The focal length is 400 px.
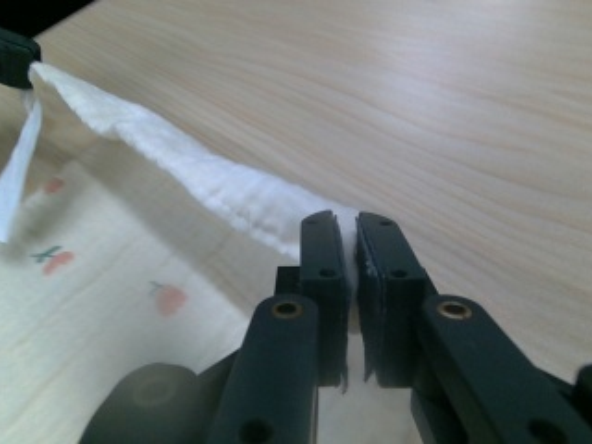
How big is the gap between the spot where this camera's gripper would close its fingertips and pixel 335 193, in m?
0.10

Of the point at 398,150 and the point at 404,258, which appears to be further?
the point at 398,150

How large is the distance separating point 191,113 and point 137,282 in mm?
134

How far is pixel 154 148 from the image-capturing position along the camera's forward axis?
0.672ft

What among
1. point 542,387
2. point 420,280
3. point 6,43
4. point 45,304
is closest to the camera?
point 542,387

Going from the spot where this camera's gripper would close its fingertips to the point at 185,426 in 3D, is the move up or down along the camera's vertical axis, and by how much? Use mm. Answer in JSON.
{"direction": "down", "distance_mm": 17}

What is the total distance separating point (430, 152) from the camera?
0.21 meters

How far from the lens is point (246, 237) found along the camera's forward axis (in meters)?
0.20

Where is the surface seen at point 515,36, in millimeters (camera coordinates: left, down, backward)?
(-137, -116, -245)

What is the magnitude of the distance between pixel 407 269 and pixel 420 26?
25.7 cm

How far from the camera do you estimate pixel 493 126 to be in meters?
0.20

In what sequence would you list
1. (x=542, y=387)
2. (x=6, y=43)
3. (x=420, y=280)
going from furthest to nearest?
(x=6, y=43) → (x=420, y=280) → (x=542, y=387)

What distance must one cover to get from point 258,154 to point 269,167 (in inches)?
0.57

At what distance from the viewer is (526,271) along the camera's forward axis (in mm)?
156

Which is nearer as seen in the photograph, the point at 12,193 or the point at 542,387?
the point at 542,387

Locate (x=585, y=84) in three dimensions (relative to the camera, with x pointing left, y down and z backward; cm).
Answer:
(-15.4, -7.3, -20.6)

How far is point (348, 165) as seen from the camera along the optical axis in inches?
8.48

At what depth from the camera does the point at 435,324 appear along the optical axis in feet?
0.21

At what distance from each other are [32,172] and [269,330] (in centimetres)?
30.0

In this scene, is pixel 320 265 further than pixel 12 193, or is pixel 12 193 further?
pixel 12 193

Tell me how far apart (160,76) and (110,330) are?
0.22m

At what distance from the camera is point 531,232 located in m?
0.17

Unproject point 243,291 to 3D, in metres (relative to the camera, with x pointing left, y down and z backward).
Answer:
(0.024, 0.032, -0.185)

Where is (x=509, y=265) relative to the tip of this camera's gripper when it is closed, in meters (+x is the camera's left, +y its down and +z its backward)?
(-0.073, 0.011, -0.047)

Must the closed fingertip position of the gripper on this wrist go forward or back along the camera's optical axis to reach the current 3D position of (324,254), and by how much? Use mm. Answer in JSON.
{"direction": "back", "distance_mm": 28}

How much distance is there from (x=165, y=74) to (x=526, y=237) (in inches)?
11.50

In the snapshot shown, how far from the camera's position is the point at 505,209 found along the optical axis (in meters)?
0.17
